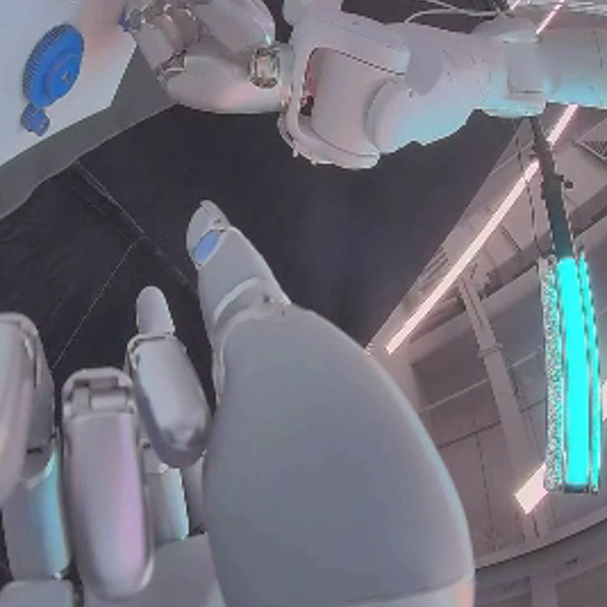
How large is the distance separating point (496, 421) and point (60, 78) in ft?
9.923

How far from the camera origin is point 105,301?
2.567ft

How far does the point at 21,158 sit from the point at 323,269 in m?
1.095

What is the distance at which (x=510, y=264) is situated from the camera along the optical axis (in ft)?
9.602

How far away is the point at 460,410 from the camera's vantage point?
2619mm

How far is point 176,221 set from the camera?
0.983 meters

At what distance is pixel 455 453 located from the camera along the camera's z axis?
8.036 ft

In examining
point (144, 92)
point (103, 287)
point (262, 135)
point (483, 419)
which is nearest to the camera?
point (144, 92)

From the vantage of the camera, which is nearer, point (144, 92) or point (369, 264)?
point (144, 92)

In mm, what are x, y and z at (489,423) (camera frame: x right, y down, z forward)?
(1665, 779, 2388)

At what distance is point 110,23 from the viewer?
0.217 metres

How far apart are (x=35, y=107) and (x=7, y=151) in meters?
0.043

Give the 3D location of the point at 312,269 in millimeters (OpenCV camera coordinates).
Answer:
(37, -109, 1233)

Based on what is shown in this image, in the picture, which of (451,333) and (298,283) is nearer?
(298,283)

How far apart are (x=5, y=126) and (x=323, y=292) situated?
117.4cm

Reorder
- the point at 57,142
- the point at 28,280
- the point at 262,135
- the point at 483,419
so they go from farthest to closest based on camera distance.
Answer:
1. the point at 483,419
2. the point at 262,135
3. the point at 28,280
4. the point at 57,142

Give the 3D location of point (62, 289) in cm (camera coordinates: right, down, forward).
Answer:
(-65.3, -4.8, 67.1)

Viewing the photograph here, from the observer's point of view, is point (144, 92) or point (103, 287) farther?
point (103, 287)

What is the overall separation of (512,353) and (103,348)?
2.978 meters

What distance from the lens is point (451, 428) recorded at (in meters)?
2.593

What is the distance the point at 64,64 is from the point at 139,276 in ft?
2.687

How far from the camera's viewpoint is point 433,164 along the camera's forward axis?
3.954ft

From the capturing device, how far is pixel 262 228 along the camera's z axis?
3.653ft
